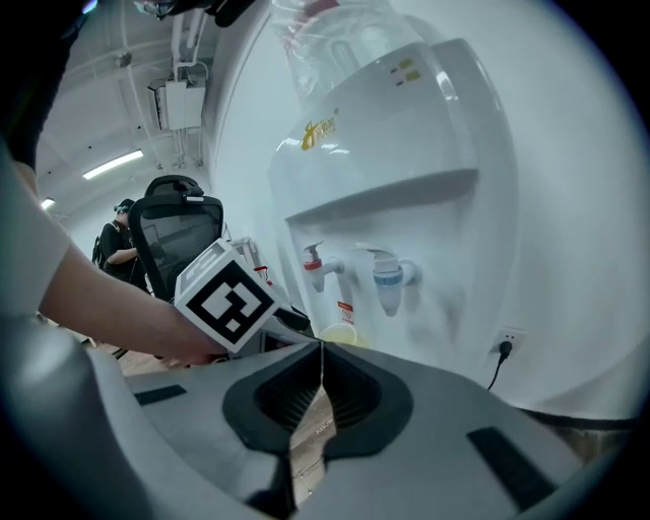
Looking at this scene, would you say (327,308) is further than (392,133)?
Yes

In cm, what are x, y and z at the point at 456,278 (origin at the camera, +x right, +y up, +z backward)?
(10.4, -1.3, -10.0)

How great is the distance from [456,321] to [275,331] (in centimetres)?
17.0

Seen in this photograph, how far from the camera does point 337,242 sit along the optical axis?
0.606ft

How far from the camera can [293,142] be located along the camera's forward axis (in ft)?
0.51

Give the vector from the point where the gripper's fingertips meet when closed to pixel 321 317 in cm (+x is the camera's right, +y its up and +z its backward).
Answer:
(-0.1, -5.9, -19.5)

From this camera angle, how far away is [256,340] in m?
0.12

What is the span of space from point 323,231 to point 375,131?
124mm

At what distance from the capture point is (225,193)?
1.69 meters

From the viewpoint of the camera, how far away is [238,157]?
103.5 cm

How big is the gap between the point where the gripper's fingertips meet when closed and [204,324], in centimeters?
8.5

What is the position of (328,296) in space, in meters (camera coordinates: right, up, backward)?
(0.005, -0.060, -0.267)

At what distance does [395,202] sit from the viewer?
11.2cm

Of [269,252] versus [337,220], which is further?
[269,252]

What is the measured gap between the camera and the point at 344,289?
230mm

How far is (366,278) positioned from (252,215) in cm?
125.7

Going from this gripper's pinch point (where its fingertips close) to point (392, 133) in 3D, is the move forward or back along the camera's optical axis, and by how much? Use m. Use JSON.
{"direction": "back", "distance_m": 0.025}

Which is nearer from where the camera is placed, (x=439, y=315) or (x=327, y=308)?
(x=439, y=315)

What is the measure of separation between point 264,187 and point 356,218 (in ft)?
3.02

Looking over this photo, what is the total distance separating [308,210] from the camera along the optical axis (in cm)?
18.4

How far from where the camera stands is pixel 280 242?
0.94 m

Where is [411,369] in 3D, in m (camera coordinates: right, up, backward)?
(0.044, -0.055, -0.063)

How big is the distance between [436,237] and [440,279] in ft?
0.12

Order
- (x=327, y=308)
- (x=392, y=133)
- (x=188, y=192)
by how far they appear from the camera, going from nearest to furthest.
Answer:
(x=392, y=133)
(x=327, y=308)
(x=188, y=192)

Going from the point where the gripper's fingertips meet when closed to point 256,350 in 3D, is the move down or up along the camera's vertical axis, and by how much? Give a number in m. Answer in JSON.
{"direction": "down", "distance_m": 0.028}

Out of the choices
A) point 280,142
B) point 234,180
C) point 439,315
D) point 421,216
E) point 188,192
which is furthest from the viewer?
point 234,180

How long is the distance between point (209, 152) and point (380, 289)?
3.27 m
